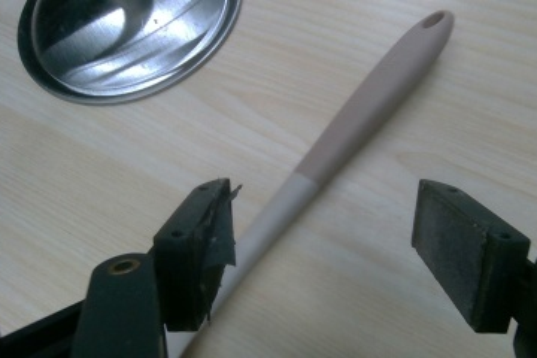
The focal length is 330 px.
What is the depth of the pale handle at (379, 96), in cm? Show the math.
Real span ≈ 1.9 cm
Opposite edges: (363, 83), (394, 109)
Span in the image = √((394 - 363)² + (109 - 83)²) = 40 px
Depth = focal length · real span / span in the image = 330 · 1.9 / 40 = 15.7 cm
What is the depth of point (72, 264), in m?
0.162
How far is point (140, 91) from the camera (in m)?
0.187
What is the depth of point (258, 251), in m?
0.150
